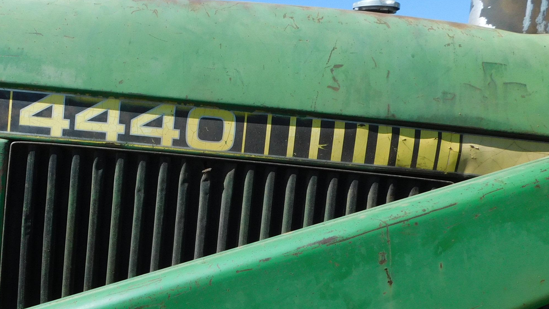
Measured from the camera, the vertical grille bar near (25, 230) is 4.6 ft away.
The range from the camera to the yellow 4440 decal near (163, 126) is 4.6 ft.
